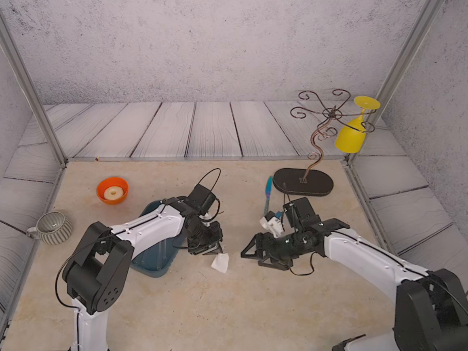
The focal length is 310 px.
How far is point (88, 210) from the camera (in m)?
1.086
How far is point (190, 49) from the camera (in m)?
0.939
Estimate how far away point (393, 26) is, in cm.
89.0
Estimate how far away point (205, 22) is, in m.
0.881
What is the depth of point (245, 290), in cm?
89.0
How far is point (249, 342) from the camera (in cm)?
80.2
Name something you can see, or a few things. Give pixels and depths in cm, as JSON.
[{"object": "grey striped ceramic mug", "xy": [46, 229], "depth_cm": 100.8}, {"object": "cream ring donut", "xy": [111, 193], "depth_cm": 107.6}, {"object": "yellow plastic goblet", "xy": [351, 138], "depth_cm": 98.8}, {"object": "black metal scroll stand", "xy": [310, 182], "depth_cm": 112.9}]
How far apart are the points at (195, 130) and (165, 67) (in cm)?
27.8
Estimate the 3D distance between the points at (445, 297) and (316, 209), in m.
0.618
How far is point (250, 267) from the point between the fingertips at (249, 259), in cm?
10.6
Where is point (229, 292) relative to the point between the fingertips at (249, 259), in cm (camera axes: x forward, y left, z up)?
3.9, 5.1, -10.6
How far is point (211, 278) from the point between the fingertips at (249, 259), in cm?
14.0
